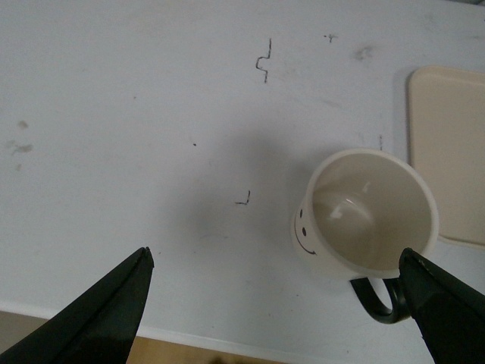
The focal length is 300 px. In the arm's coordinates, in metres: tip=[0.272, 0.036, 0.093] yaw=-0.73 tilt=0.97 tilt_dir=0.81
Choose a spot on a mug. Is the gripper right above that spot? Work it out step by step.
Mug: at (367, 208)
Spot straight below the gripper: (238, 299)
Gap right in the picture ≈ 0.125 m
Gap up in the picture ≈ 0.085 m
Picture right, in the arm's axes = (cos(yaw), sin(yaw)) = (cos(-0.73), sin(-0.73)) = (0.745, -0.667)
Picture up, in the arm's axes = (-sin(yaw), cos(yaw)) = (0.667, 0.745)
Move = gap right × picture right + gap up × picture up = 0.125 × (0.745, -0.667) + 0.085 × (0.667, 0.745) = (0.150, -0.020) m
Target = tip + move = (0.272, 0.036) + (0.150, -0.020) = (0.422, 0.016) m
Length of the move = √(0.150² + (-0.020)²) = 0.151 m
Lined up (within 0.02 m)? 0.151 ≥ 0.02, so no
